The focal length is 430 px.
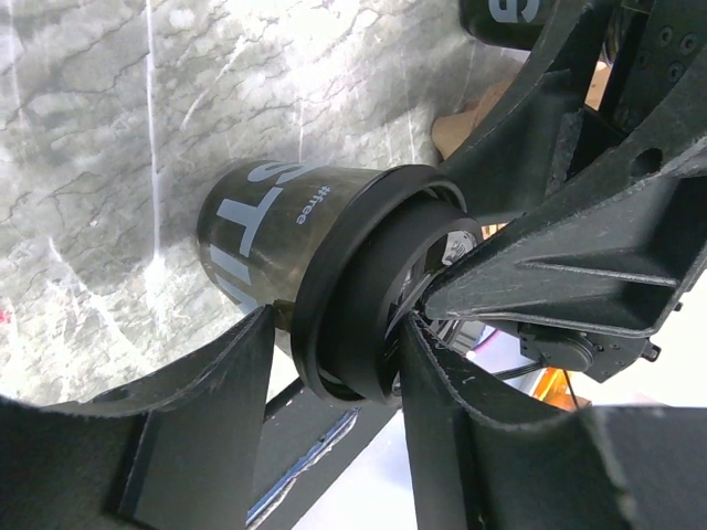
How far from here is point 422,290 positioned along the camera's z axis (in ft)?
0.46

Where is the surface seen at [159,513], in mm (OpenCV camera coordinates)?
(-30, 39, 68)

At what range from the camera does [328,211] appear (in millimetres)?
138

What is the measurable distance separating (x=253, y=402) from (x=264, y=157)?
0.422ft

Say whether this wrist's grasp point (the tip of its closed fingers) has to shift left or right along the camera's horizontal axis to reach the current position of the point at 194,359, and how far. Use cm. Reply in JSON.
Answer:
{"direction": "left", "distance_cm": 3.0}

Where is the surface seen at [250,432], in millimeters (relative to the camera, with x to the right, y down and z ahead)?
(-27, 44, 115)

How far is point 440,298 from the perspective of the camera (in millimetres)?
143

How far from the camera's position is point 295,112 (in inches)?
8.36

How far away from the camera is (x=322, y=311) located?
126 mm

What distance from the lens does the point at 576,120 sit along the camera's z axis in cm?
17.2

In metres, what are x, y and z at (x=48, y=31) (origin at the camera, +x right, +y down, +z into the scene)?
(-0.095, -0.074, 0.134)

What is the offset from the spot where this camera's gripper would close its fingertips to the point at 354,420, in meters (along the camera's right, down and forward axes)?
(0.007, 0.102, 0.190)

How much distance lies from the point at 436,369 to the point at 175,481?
0.175 ft

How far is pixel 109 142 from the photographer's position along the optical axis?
157mm

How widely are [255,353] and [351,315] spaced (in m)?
0.03

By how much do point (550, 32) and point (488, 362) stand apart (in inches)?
16.88

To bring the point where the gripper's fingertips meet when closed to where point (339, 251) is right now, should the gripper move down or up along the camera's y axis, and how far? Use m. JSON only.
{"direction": "up", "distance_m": 0.022}

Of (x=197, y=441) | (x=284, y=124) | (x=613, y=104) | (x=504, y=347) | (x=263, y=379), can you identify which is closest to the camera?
(x=197, y=441)

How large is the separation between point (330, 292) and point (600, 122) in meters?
0.12

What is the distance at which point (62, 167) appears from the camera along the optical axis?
0.15 meters

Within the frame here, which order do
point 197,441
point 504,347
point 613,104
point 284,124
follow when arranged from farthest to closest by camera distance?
1. point 504,347
2. point 284,124
3. point 613,104
4. point 197,441

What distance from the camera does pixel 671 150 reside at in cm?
10.8

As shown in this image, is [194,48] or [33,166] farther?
[194,48]

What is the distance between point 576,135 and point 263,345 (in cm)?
14.9

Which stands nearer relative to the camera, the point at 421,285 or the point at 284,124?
the point at 421,285

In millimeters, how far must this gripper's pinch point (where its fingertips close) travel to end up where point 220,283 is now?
65
